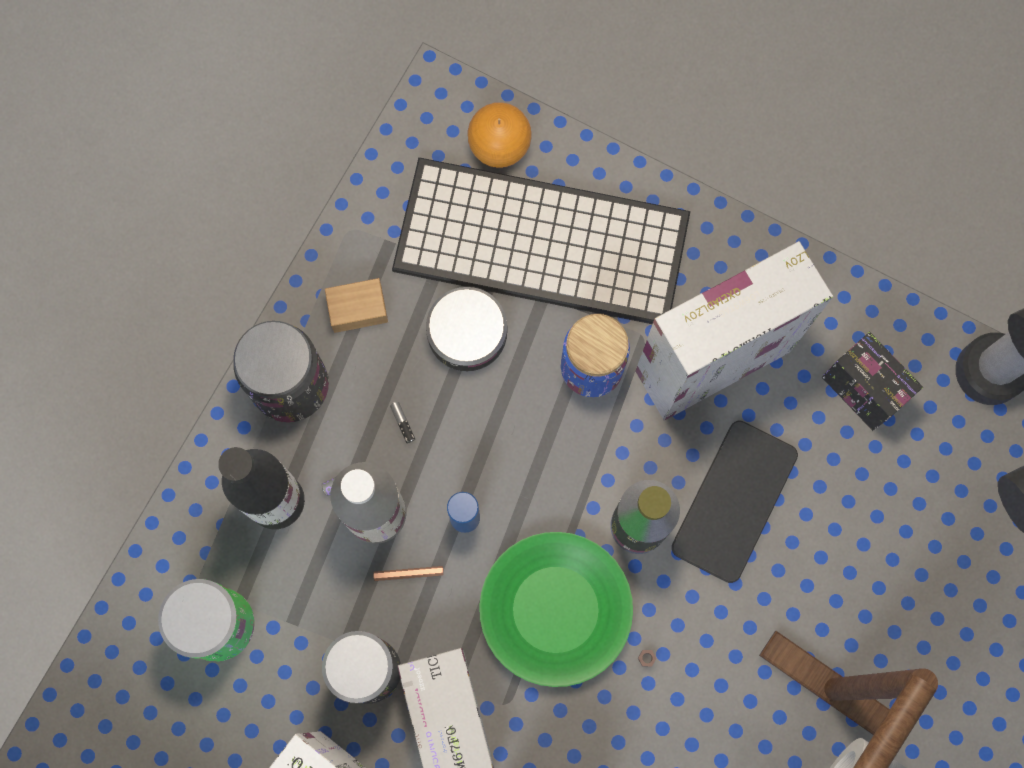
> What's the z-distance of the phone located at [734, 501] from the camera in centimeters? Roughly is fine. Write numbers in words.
one hundred fifty-one centimetres
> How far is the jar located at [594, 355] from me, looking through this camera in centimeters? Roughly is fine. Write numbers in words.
one hundred forty-four centimetres
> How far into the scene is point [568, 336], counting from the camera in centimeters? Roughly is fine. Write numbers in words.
one hundred forty-five centimetres
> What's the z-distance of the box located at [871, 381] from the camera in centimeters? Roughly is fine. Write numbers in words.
one hundred forty-seven centimetres
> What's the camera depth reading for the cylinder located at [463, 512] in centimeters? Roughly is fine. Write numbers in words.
one hundred forty-three centimetres
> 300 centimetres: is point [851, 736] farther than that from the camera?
no
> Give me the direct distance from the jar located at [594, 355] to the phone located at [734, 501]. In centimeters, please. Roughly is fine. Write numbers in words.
twenty-two centimetres
